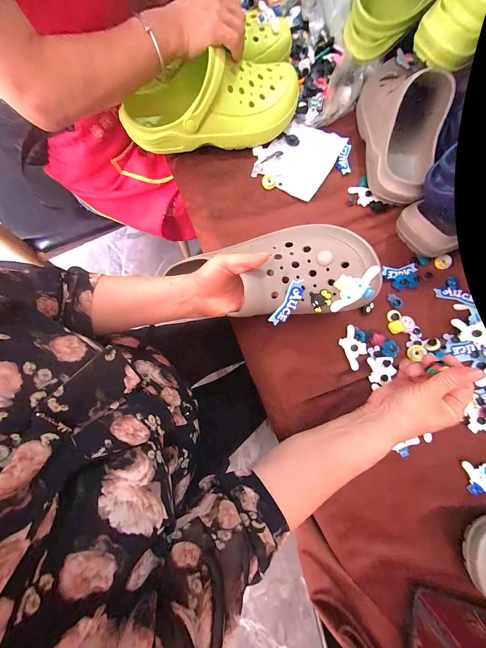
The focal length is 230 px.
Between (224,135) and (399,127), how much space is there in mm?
287

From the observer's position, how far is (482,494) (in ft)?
1.028

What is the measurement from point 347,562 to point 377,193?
538 mm

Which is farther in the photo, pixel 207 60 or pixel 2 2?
pixel 207 60

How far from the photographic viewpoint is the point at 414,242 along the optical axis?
1.144 ft

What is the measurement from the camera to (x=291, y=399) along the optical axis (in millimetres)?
331

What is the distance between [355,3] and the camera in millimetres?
388

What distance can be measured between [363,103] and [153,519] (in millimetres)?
658

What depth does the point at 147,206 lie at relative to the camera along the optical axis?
0.495 m

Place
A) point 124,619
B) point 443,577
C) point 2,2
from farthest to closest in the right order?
point 443,577
point 2,2
point 124,619

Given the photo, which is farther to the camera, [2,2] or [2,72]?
[2,72]

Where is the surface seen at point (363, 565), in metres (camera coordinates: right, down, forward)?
(0.156, 0.312, 0.296)

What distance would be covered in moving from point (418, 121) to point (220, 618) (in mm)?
656

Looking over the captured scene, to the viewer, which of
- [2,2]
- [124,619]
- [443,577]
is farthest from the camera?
[443,577]

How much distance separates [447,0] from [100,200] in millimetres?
617

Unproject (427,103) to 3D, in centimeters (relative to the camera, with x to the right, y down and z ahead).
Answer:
(28.0, -33.4, 34.7)

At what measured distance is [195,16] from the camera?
0.288m

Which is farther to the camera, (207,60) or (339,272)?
(207,60)

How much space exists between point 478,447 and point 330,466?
9.66 inches

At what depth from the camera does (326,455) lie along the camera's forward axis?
0.883 ft

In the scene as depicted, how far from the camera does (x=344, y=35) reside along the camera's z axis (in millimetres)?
404

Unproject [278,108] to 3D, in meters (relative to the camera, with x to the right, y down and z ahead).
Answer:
(0.057, -0.348, 0.370)

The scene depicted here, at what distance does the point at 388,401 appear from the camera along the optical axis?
26.5 centimetres
